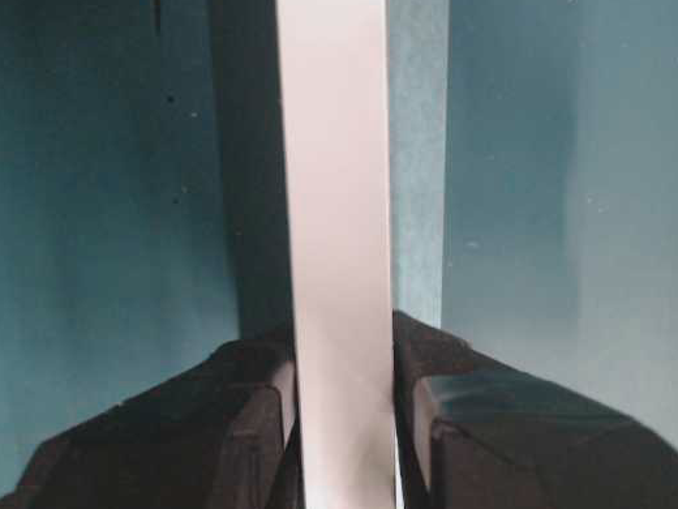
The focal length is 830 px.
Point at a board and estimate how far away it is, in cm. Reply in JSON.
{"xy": [337, 180], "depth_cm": 12.0}
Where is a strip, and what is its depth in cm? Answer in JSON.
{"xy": [420, 141], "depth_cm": 14.7}
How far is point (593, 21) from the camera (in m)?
0.142
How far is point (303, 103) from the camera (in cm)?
11.8
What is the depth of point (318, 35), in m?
0.116
